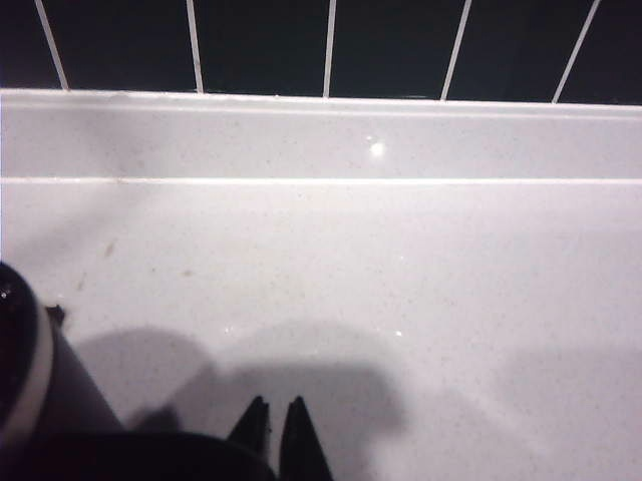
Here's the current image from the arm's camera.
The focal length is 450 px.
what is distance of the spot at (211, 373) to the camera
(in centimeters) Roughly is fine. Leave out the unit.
20
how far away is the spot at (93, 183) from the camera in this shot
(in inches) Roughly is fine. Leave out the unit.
12
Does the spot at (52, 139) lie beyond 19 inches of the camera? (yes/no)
no
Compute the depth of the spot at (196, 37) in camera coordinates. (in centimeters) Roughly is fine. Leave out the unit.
26
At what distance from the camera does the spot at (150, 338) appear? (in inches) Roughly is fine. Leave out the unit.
8
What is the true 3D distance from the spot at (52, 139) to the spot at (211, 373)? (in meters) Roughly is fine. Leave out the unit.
0.18
